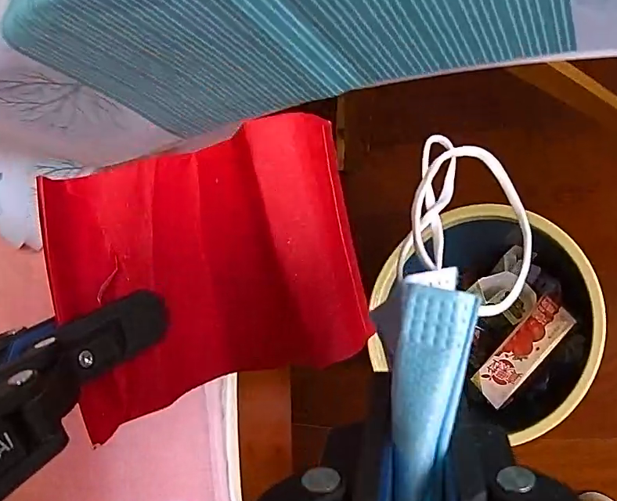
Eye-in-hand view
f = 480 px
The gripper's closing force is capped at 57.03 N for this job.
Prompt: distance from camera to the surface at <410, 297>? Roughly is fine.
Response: 4 inches

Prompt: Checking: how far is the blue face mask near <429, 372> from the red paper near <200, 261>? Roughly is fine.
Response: 4 inches

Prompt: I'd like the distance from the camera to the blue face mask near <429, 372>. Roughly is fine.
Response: 3 inches

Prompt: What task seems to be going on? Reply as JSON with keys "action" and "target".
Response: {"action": "throwing away a face mask", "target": "trash bin"}

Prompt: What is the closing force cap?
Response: 57.03 N

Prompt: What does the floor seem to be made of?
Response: Brown wood or wood-look boards

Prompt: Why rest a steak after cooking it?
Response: Resting helps the meat hold on to its juices when it is cut.

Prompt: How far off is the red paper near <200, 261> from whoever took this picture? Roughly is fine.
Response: 7 inches

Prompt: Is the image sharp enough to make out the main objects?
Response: Yes, the main objects are clear, though the image is a little soft.

